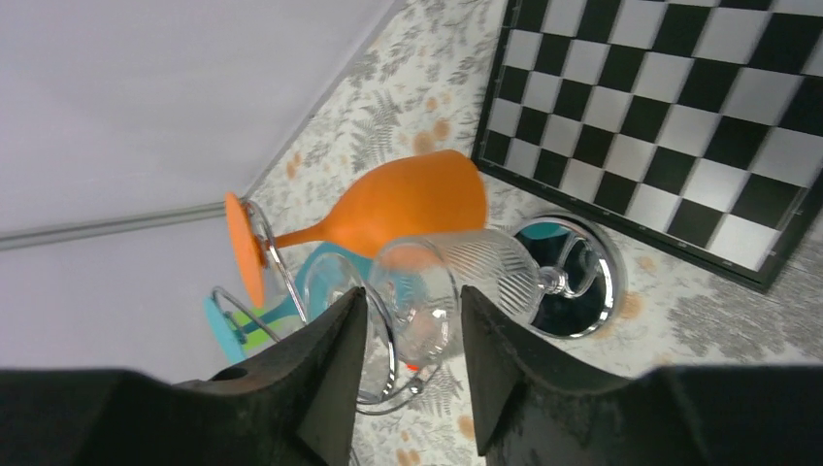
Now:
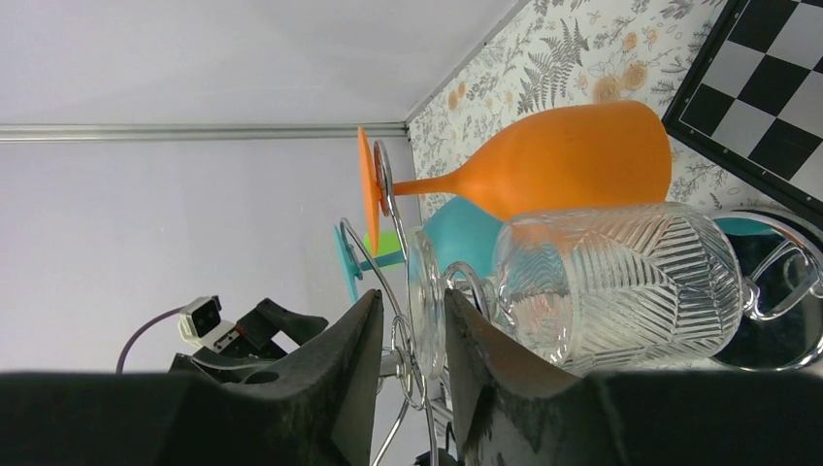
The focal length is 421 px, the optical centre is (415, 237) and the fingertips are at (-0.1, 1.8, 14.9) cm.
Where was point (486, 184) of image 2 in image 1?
[351, 227]
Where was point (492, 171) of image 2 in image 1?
[353, 215]
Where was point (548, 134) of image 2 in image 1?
[393, 181]
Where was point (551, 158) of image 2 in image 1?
[397, 197]
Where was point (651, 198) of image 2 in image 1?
[478, 222]
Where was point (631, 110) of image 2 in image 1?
[450, 155]
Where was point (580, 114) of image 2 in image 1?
[414, 162]
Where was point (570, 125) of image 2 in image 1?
[408, 172]
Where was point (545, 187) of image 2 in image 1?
[398, 220]
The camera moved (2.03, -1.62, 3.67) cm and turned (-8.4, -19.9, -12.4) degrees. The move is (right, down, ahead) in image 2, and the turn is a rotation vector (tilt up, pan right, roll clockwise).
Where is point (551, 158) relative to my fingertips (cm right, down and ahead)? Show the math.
Same point in image 1: (397, 197)
Lens distortion: small
Without the rotation = (397, 197) rotated by (8.4, 19.9, 12.4) degrees = (565, 143)
Shift in y = 143 - 158 = -15 px
Pixels from centre = 143 - 237 = -94 px
Depth = (focal length * move down - pixels from centre * move ahead) / shift = (421 * (-1.62) - (-94) * 3.67) / (-15) = (-682.02 - (-344.98)) / (-15) = -337.04 / (-15) = 22.5 cm
Right of the camera = (x - centre x) * depth / focal length = (551 - 415) * 22.5 / 421 = 7.3 cm
Down from the camera = (y - centre y) * depth / focal length = (158 - 237) * 22.5 / 421 = -4.2 cm
Offset = (right, down, depth) - fingertips = (7.3, -4.2, 22.5) - (-0.1, 1.8, 14.9) = (7.4, -6.0, 7.6) cm
Between the fingers? no
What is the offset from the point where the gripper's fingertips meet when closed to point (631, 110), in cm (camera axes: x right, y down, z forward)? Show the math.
Same point in image 1: (450, 155)
Lens distortion: small
Without the rotation = (450, 155) rotated by (8.4, 19.9, 12.4) degrees = (640, 104)
Shift in x = 640 - 631 = 9 px, too small to triangulate
Depth ≈ 24.9 cm
Right of the camera ≈ 12.9 cm
Down from the camera ≈ -7.6 cm
Offset = (right, down, depth) - fingertips = (12.9, -7.6, 24.9) - (-0.1, 1.8, 14.9) = (13.0, -9.4, 10.0) cm
Between the fingers? no
